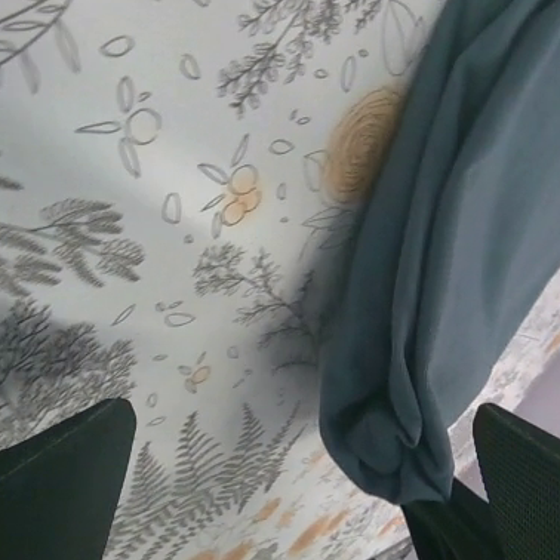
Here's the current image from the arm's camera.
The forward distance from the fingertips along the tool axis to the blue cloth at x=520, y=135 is 0.11 meters.
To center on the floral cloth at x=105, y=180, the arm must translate left.
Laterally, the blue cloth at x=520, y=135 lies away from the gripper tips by 0.08 meters right.
